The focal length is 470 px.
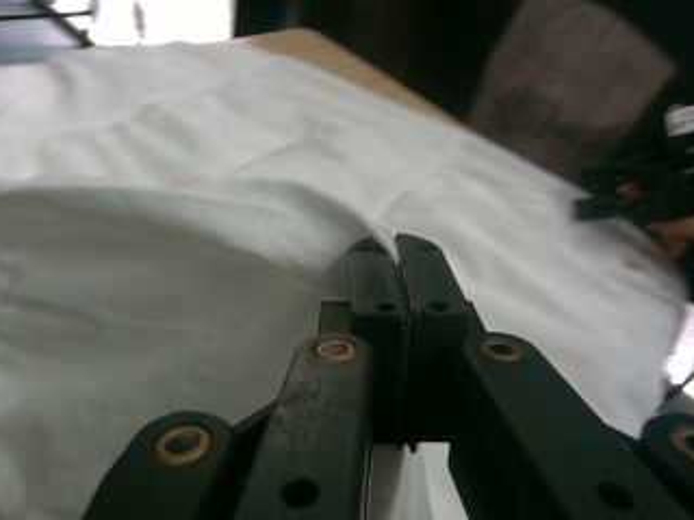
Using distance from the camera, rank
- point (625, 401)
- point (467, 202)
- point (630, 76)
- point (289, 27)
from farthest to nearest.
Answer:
point (289, 27) > point (630, 76) > point (467, 202) > point (625, 401)

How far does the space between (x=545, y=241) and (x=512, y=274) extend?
0.079 metres

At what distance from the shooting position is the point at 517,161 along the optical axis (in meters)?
0.581

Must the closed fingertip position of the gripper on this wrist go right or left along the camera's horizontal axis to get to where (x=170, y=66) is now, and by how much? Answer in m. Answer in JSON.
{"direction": "left", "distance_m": 0.205}

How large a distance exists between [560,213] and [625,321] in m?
0.147

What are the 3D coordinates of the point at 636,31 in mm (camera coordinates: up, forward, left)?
(540, 1100, -682)

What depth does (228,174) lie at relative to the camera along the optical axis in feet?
1.372

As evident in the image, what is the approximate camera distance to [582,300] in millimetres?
421

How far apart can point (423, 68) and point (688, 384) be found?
4.220 ft

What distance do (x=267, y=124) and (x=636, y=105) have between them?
107.3 centimetres

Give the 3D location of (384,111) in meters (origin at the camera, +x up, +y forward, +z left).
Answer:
(0.182, 0.578, -0.046)

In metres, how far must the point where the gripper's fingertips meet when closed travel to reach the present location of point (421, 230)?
0.328

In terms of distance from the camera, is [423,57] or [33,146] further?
[423,57]

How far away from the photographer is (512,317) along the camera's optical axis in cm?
38.3

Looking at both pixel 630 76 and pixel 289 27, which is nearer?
pixel 630 76

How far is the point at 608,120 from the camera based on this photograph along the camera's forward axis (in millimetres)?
1214

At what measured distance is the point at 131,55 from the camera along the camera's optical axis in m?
0.510

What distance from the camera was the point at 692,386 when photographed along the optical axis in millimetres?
407

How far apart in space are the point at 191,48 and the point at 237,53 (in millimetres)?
55

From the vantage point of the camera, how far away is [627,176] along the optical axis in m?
0.516

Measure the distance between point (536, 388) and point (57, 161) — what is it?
0.414 meters

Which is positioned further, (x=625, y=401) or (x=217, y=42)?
(x=217, y=42)

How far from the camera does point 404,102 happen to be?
0.617 metres

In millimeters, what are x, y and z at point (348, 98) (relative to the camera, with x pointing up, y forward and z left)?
(198, 577, -1)

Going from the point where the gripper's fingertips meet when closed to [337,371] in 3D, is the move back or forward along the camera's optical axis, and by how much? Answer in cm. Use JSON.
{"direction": "back", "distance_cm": 4.6}

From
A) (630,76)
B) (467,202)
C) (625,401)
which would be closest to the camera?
(625,401)

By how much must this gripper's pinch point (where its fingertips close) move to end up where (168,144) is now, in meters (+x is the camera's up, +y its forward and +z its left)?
(0.113, 0.312, 0.172)
